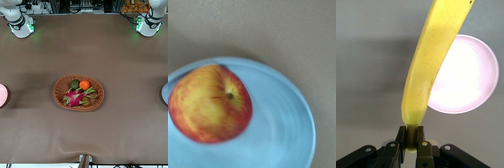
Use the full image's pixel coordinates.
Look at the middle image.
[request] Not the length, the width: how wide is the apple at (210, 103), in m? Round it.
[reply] roughly 0.07 m
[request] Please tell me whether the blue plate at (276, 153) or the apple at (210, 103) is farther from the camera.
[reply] Probably the blue plate.
